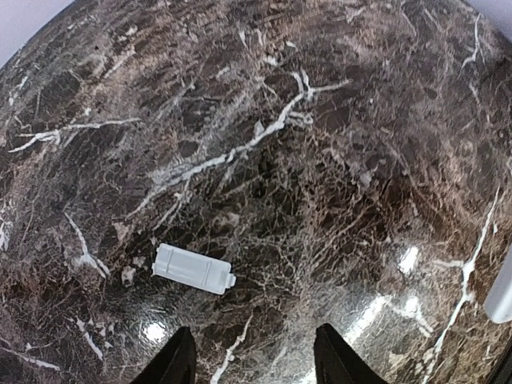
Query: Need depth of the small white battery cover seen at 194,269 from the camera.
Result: Somewhere near 19.0 centimetres.
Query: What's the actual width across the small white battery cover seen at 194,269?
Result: Around 2.5 centimetres across.
